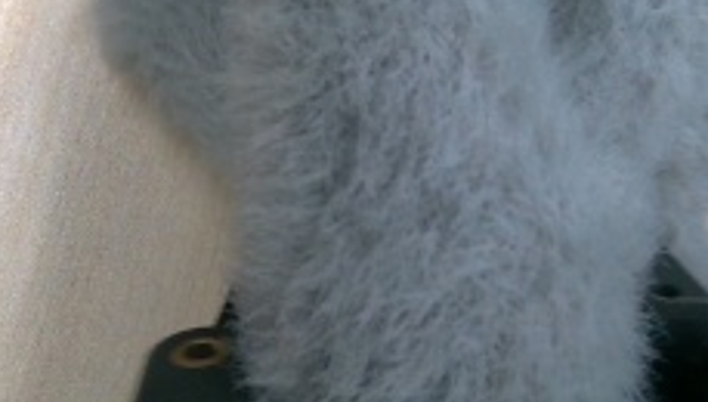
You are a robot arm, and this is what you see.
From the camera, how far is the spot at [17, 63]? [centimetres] The camera is separated from the spot at [17, 63] by 11.6 cm.
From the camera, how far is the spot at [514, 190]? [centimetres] The camera is separated from the spot at [514, 190] by 7.2 cm.
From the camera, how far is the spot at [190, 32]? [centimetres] The camera is separated from the spot at [190, 32] by 11.9 cm.
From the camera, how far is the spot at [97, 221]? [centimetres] The camera is separated from the spot at [97, 221] by 11.2 cm.
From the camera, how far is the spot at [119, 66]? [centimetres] The camera is separated from the spot at [119, 66] by 12.0 cm.
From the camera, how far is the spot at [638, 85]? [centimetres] The camera is separated from the spot at [638, 85] by 8.9 cm.
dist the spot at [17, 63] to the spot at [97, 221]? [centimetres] The vector from the spot at [17, 63] to the spot at [97, 221] has a length of 3.1 cm.
